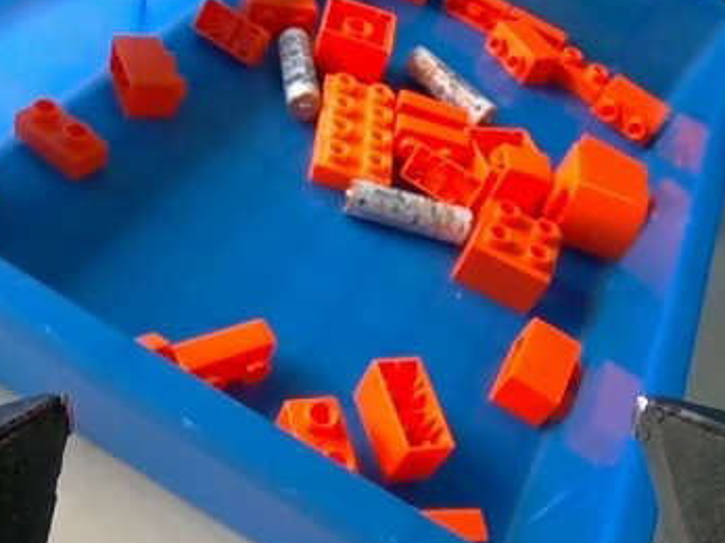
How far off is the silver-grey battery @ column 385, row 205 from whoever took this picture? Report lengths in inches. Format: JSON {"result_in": 11.3}
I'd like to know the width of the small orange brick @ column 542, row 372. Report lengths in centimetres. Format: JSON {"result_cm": 2.2}
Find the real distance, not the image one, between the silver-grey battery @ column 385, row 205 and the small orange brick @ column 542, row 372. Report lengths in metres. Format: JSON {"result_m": 0.081}
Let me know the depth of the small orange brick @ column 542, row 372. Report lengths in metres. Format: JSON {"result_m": 0.253}
